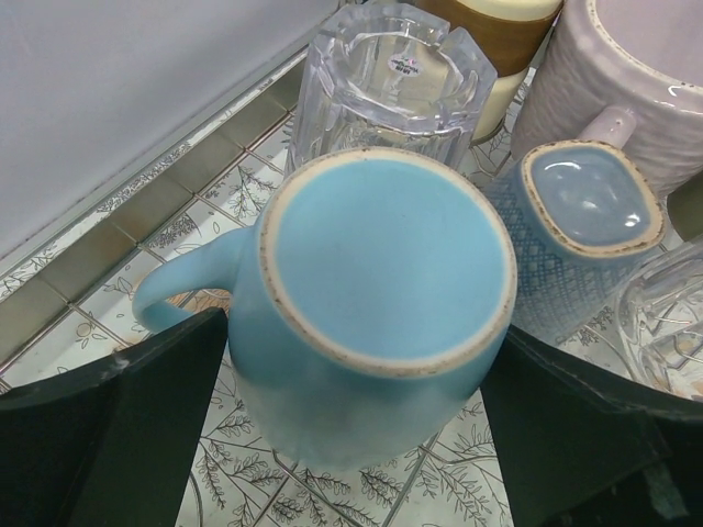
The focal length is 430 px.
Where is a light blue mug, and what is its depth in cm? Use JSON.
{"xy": [369, 280], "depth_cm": 9.4}
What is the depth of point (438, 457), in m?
0.217
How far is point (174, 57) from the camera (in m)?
0.310
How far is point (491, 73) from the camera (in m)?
0.151
